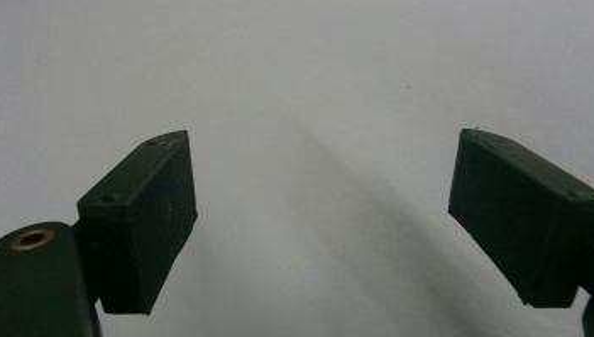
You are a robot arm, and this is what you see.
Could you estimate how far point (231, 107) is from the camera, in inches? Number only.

6.5

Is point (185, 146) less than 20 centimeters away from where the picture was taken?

Yes.

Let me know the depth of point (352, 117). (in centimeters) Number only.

15.0

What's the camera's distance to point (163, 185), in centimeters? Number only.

8.3

